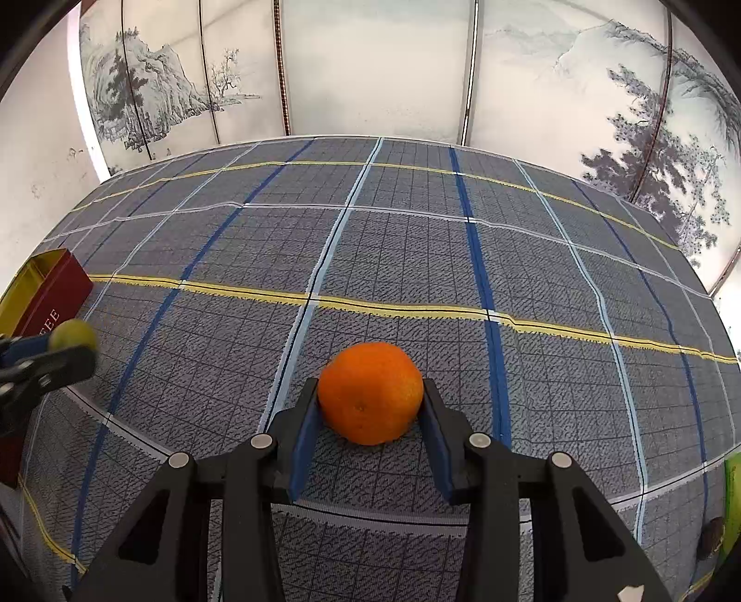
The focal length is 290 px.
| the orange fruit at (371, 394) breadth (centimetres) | 4.0 |
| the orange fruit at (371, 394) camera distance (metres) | 0.097 |
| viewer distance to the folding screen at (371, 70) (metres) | 0.515 |
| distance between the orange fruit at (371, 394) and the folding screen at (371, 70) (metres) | 0.759 |
